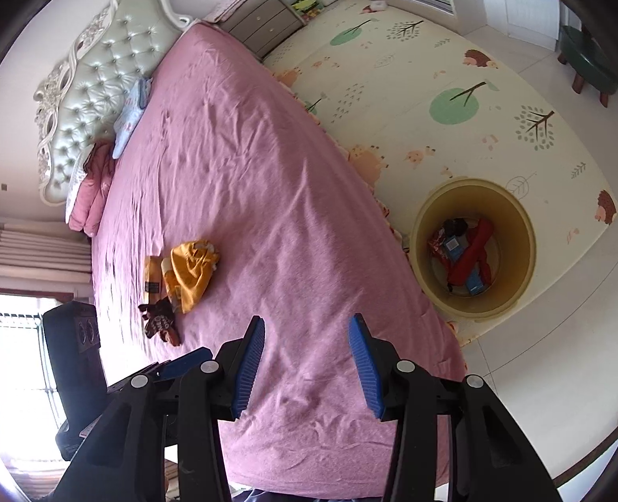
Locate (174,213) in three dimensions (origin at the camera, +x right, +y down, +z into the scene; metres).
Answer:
(-0.312, -0.091, 0.497)

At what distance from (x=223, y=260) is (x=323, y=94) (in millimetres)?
938

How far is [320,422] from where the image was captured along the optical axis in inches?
9.57

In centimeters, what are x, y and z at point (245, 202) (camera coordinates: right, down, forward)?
(-10.0, -7.6, 36.7)

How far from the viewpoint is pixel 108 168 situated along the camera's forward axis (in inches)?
47.30

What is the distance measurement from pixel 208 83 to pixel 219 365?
73.0 centimetres

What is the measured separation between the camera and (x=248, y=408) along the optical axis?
31.0cm

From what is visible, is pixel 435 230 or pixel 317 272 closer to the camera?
pixel 317 272

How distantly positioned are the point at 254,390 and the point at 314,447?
0.123m

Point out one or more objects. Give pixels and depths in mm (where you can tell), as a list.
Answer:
- tufted headboard [99, 73]
- patterned play mat [425, 93]: 694 mm
- yellow bin [519, 239]

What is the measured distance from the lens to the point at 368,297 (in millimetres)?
253

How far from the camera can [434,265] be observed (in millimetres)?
638

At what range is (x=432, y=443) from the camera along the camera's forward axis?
0.043 metres

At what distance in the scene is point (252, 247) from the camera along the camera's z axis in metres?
0.340

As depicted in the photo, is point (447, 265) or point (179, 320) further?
point (447, 265)

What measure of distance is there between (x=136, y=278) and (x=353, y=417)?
0.733 m

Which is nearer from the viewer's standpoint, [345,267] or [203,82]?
[345,267]

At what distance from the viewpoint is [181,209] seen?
1.564 feet
